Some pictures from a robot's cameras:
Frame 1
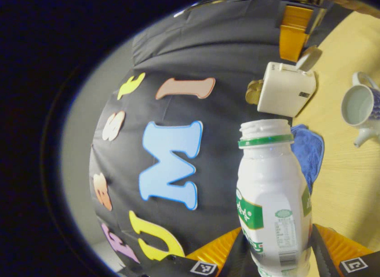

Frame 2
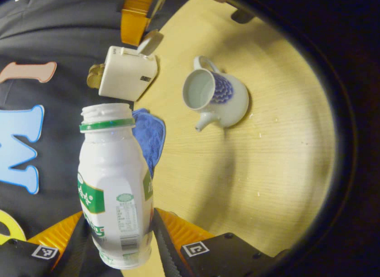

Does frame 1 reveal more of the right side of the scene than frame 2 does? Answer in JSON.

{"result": "no"}

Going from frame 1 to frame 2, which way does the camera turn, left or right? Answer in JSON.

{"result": "right"}

